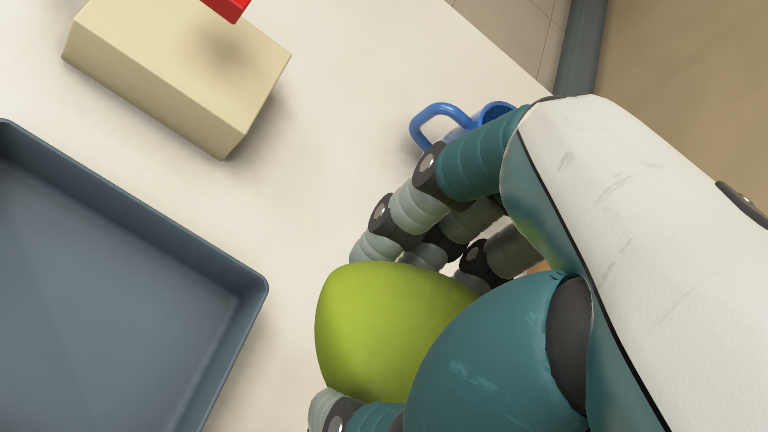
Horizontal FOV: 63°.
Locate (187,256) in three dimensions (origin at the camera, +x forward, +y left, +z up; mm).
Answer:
(422, 132, -27)

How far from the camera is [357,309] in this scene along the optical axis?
170mm

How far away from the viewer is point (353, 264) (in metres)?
0.185

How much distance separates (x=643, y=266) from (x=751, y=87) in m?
1.826

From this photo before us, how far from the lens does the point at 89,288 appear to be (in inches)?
15.58

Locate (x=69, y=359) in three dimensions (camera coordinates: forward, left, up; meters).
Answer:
(0.376, 0.188, -0.086)

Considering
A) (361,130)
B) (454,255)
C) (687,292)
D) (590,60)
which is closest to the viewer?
(687,292)

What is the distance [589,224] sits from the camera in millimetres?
101

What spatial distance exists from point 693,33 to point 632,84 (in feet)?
0.754

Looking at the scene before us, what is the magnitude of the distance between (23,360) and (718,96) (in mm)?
1800

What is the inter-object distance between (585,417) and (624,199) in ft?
0.113

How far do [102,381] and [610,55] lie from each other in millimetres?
2271

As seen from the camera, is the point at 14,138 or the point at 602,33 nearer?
the point at 14,138

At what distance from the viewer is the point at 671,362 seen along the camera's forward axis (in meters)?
0.076

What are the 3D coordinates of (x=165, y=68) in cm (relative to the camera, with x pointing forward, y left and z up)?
(42.5, 14.8, 10.0)

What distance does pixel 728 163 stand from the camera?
1.548 meters

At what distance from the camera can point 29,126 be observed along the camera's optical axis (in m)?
0.411

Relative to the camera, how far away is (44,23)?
44.0cm

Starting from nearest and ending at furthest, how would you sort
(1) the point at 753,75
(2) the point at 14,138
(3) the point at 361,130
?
1. (2) the point at 14,138
2. (3) the point at 361,130
3. (1) the point at 753,75

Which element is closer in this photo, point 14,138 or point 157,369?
point 14,138

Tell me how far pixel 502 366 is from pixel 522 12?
94.17 inches

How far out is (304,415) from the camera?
45.2cm

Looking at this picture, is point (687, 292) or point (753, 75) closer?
point (687, 292)
